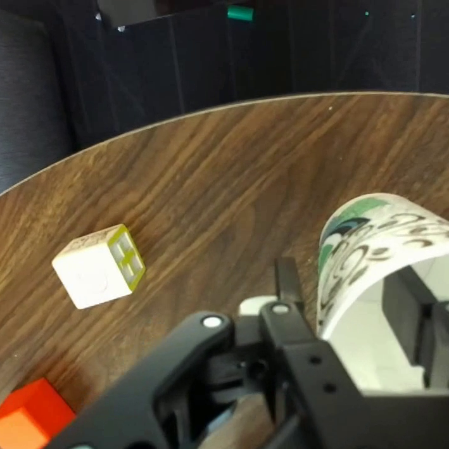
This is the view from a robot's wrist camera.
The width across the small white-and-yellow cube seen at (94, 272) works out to 4 centimeters.
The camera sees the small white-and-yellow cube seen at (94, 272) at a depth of 23 centimeters.
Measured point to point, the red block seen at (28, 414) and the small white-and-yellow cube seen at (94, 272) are 10 centimeters apart.
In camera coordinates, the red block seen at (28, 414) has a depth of 26 centimeters.
